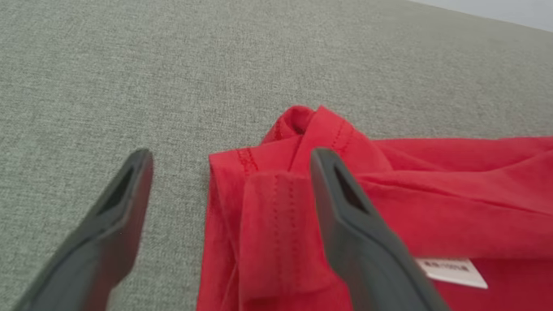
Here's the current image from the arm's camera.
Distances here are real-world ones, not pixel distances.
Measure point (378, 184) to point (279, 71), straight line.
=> 11.3 centimetres
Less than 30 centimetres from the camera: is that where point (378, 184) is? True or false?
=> true
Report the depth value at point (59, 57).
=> 19.3 centimetres
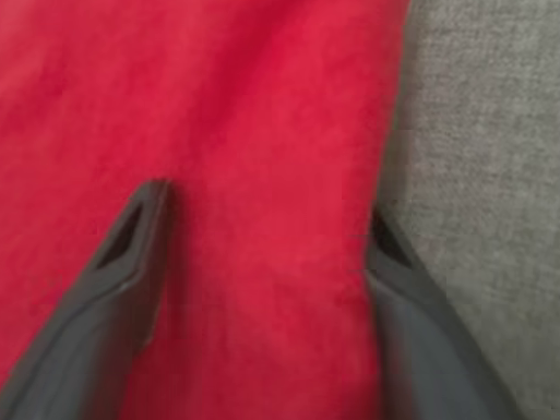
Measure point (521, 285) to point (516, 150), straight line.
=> 1.8 centimetres
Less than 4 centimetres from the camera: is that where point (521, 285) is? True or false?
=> false
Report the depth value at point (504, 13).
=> 8.1 centimetres
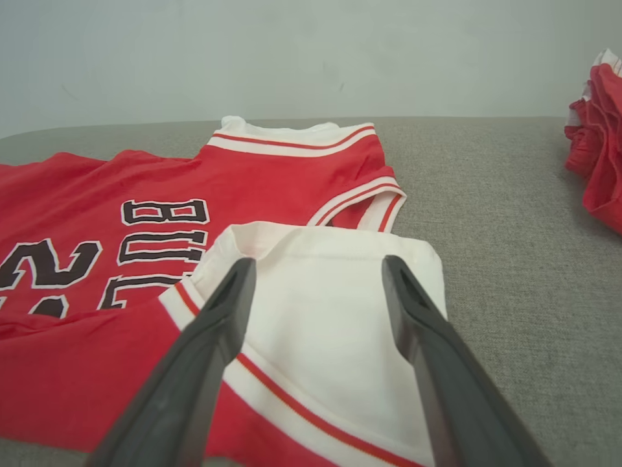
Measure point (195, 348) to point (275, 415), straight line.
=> 5.9 centimetres
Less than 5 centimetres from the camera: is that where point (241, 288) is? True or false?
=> false
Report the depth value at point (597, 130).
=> 18.5 centimetres
